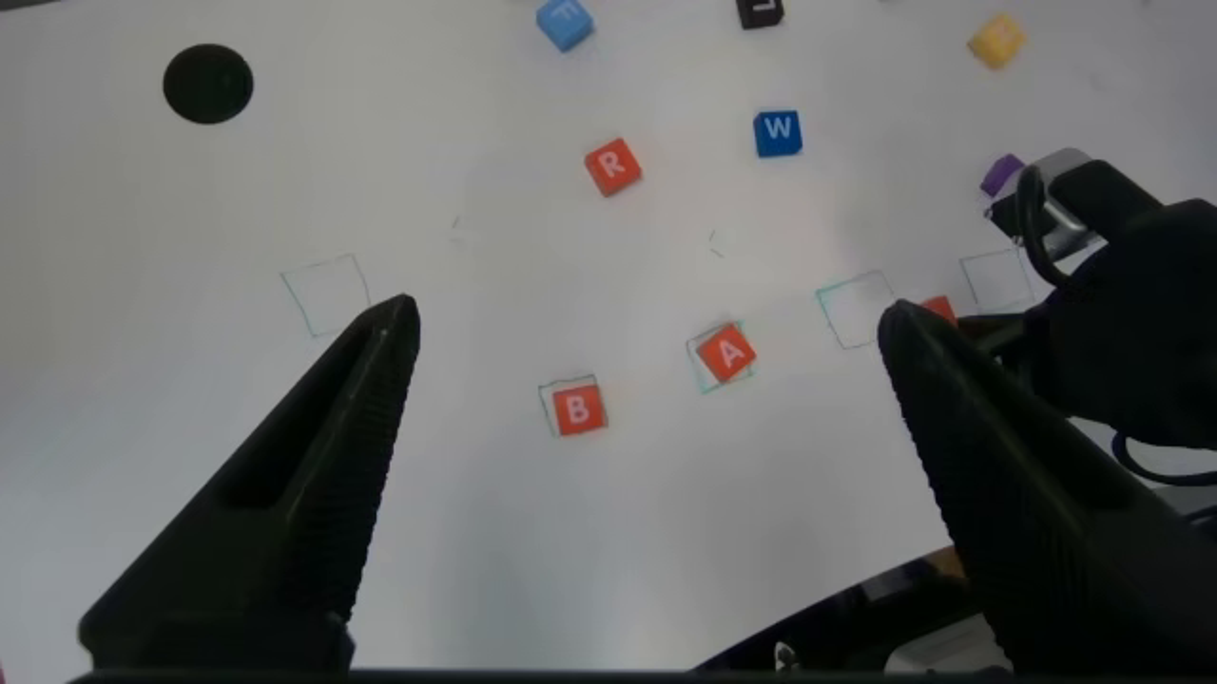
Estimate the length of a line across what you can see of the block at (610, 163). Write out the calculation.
True size: about 3.2 cm
Opposite edges: (601, 147), (624, 186)
Size in pixels = sqrt((624 - 601)^2 + (186 - 147)^2) = 45 px
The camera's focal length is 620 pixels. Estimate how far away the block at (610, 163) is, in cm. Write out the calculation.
Depth = focal length * true size / size in pixels = 620 * 3.2 / 45 = 44.1 cm
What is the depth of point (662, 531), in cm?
42.7
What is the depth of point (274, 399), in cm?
40.8
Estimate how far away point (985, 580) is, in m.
0.09
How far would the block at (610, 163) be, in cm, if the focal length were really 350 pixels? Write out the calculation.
Depth = focal length * true size / size in pixels = 350 * 3.2 / 45 = 24.9 cm
